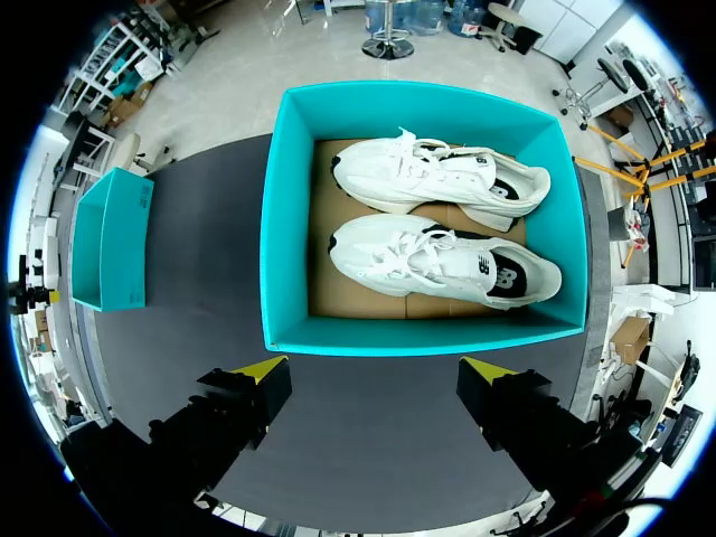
- So how far away from us is the spot at (350, 187) in this picture?
(A) 0.291 m
(B) 1.061 m
(C) 0.556 m
- A
- For this image, determine the depth of the spot at (415, 297).
(A) 0.336 m
(B) 1.219 m
(C) 0.516 m
(D) 0.793 m
- A
- Range to the spot at (555, 188)?
(A) 0.243 m
(B) 0.402 m
- A
